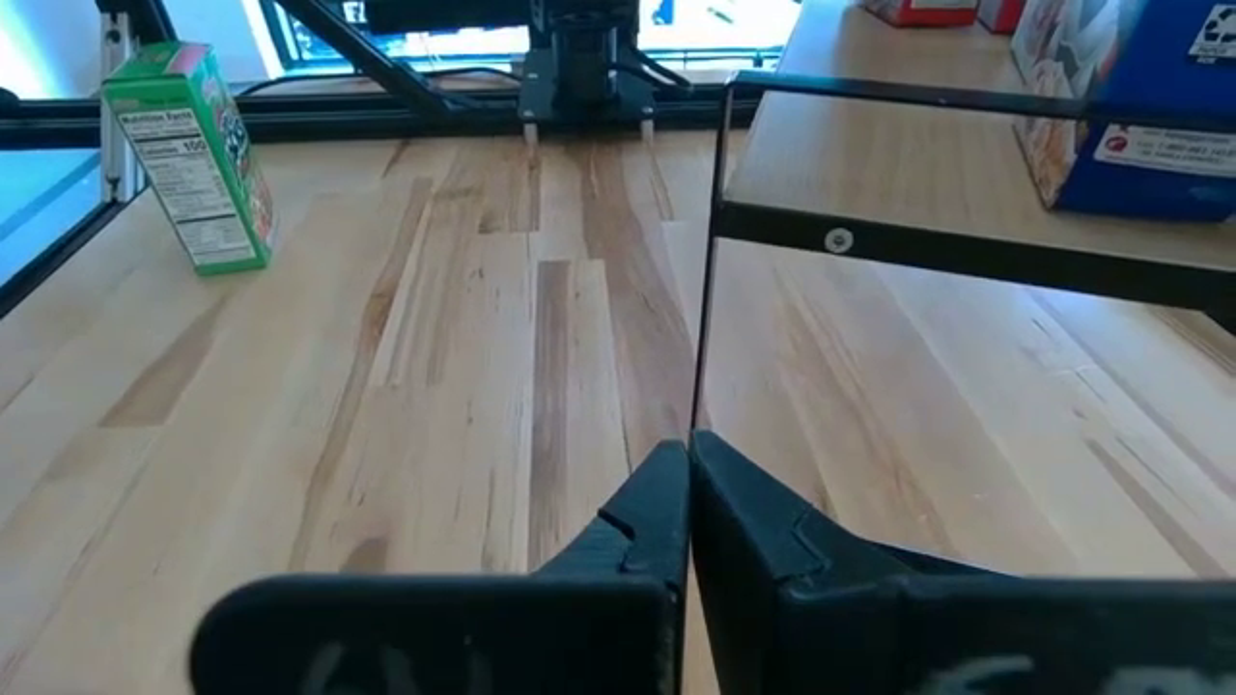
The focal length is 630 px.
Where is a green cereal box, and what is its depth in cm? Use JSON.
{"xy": [165, 93], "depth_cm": 33.4}
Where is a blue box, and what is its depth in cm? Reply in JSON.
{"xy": [1130, 55], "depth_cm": 14.6}
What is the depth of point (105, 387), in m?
0.325
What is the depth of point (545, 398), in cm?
32.3
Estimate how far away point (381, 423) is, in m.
0.307
